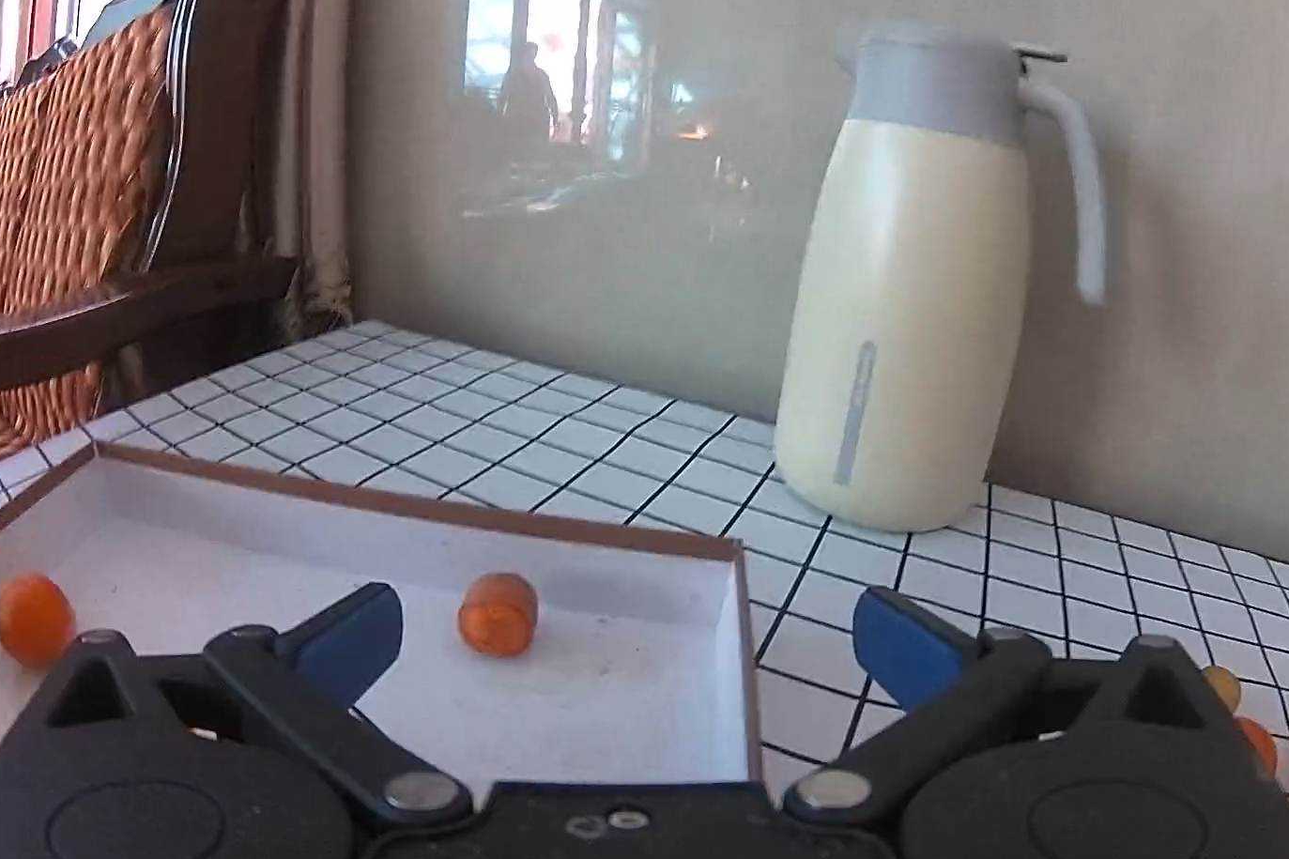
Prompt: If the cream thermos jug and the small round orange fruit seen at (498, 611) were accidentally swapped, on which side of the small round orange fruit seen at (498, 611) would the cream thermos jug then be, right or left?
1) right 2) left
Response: 2

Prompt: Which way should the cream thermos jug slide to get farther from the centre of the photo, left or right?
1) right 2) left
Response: 1

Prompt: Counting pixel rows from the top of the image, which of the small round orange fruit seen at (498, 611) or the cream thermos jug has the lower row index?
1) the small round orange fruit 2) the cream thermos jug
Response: 2

